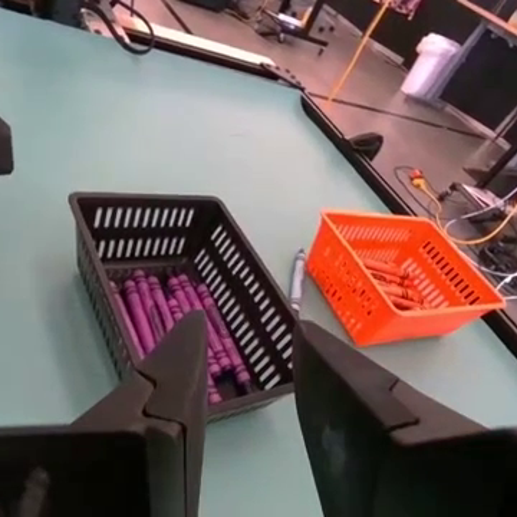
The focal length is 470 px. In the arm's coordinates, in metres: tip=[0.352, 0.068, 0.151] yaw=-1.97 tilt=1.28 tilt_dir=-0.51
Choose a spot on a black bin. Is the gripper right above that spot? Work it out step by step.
Black bin: at (178, 295)
Where the gripper would land: below the image
Gap right in the image ≈ 0.015 m
Gap up in the image ≈ 0.156 m
Image right, in the arm's axes = (cos(yaw), sin(yaw)) = (cos(-1.97), sin(-1.97)) = (-0.389, -0.921)
Image up, in the arm's axes = (-sin(yaw), cos(yaw)) = (0.921, -0.389)
Move = gap right × image right + gap up × image up = 0.015 × (-0.389, -0.921) + 0.156 × (0.921, -0.389) = (0.138, -0.074) m
Goal = tip + move = (0.352, 0.068) + (0.138, -0.074) = (0.490, -0.006) m
Length of the move = √(0.138² + (-0.074)²) = 0.157 m
Lined up (within 0.02 m)? 0.157 ≥ 0.02, so no
